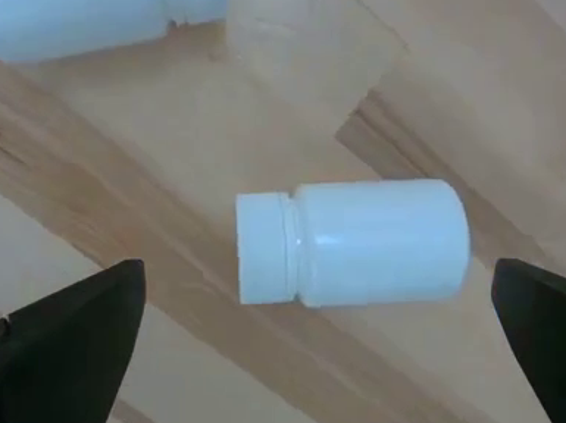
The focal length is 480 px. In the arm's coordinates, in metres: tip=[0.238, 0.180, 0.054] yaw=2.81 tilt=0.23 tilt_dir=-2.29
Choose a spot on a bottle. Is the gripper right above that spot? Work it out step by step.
Bottle: at (353, 243)
Where the gripper would land: (302, 241)
Gap right in the image ≈ 0.015 m
Gap up in the image ≈ 0.000 m
Image right, in the arm's axes = (cos(yaw), sin(yaw)) = (cos(2.81), sin(2.81)) = (-0.946, 0.326)
Image up, in the arm's axes = (-sin(yaw), cos(yaw)) = (-0.326, -0.946)
Move = gap right · image right + gap up · image up = 0.015 · (-0.946, 0.326) + 0.000 · (-0.326, -0.946) = (-0.014, 0.005) m
Goal = tip + move = (0.238, 0.180) + (-0.014, 0.005) = (0.224, 0.185) m
Length of the move = √((-0.014)² + 0.005²) = 0.015 m
Lined up (within 0.02 m)? 0.015 < 0.02, so yes
